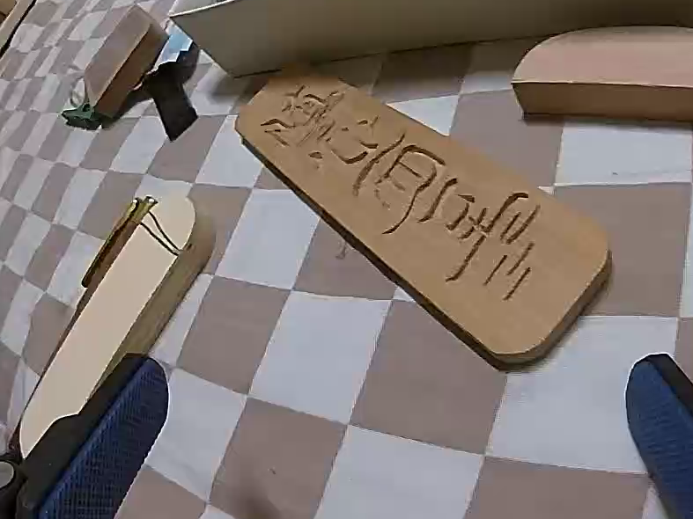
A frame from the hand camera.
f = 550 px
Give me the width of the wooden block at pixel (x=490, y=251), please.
0.042 meters
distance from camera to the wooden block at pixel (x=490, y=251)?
0.140 meters
